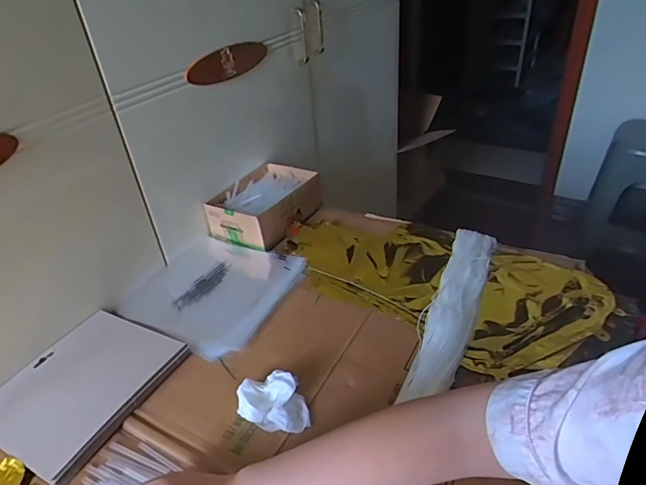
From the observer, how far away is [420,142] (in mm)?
1781

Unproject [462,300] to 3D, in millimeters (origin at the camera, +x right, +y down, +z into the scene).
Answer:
(190, 80, 614)

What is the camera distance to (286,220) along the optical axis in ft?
2.66

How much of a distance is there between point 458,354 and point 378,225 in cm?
34.5

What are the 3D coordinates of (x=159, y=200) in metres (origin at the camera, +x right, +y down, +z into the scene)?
(-0.307, -0.078, 0.848)

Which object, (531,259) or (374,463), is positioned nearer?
(374,463)

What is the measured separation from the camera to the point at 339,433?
15.79 inches

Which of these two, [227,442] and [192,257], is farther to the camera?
[192,257]

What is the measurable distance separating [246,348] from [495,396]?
12.99 inches

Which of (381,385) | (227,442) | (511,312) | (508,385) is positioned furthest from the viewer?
(511,312)

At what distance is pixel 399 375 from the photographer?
54.7cm

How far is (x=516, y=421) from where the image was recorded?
1.094 feet

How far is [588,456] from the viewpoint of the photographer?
0.30 metres

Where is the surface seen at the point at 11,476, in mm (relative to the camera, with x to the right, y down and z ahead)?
(-321, 241, 465)

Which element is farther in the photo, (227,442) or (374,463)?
(227,442)

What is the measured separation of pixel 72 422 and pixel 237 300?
0.26m

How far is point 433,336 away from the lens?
0.57 meters

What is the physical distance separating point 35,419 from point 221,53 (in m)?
0.58

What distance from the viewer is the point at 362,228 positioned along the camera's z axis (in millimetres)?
831

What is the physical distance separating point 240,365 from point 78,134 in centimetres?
51.0

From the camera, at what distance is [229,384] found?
54.8 cm

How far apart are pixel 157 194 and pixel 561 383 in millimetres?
729

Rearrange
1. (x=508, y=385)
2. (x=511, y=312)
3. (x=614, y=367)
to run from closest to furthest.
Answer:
(x=614, y=367) < (x=508, y=385) < (x=511, y=312)
